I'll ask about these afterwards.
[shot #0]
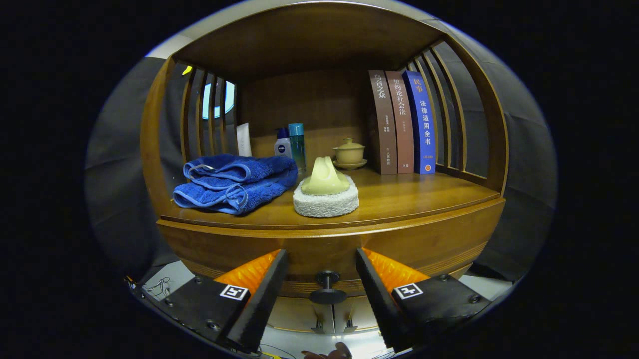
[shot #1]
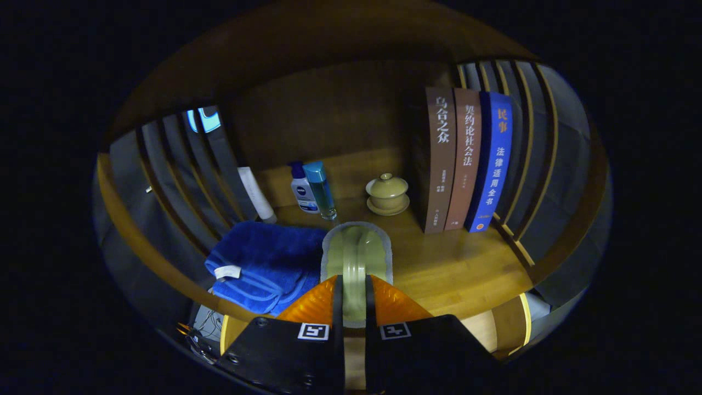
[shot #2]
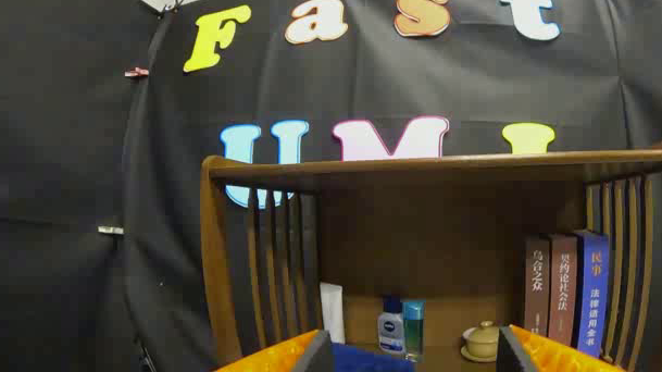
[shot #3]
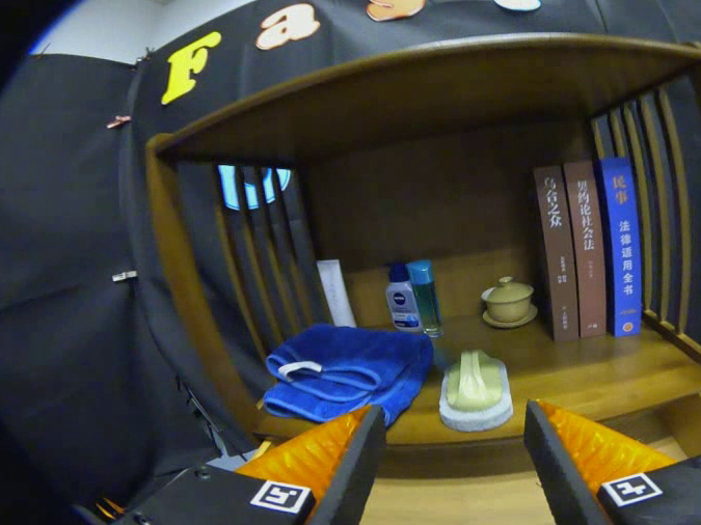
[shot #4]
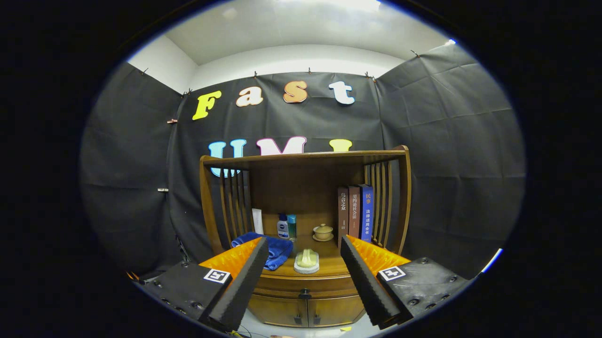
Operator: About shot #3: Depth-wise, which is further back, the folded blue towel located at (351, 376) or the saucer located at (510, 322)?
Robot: saucer
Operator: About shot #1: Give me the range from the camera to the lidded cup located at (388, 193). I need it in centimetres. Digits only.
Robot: 31.8
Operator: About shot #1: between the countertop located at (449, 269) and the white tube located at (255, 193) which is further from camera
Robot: white tube
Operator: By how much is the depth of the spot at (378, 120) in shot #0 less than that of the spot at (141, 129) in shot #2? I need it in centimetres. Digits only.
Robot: 96.9
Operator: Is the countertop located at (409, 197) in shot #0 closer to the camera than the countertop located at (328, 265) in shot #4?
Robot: Yes
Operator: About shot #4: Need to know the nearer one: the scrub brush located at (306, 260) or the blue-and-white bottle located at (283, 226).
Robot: scrub brush
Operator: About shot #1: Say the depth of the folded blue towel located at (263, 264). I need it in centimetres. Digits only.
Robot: 21.1
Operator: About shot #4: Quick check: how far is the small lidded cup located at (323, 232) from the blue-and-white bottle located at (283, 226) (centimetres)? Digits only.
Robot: 17.3
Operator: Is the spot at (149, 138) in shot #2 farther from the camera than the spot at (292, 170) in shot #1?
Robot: Yes
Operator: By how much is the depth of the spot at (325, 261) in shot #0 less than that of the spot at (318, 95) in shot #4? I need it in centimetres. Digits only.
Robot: 96.8
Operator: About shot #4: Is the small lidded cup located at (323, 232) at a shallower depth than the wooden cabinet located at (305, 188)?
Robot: Yes
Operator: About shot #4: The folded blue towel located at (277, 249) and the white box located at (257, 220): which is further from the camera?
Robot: white box
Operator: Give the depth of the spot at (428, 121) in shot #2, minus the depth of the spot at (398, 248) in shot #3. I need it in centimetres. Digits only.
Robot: 44.0
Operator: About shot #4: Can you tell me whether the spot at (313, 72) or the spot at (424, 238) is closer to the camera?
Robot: spot at (424, 238)
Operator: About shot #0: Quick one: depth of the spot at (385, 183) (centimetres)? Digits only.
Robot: 25.6
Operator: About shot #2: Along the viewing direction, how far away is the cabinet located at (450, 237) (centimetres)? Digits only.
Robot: 62.6
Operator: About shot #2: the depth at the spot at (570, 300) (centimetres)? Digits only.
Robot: 39.8
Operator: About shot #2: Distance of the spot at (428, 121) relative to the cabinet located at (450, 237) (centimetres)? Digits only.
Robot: 53.0
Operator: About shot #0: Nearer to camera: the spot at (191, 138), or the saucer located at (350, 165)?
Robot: spot at (191, 138)
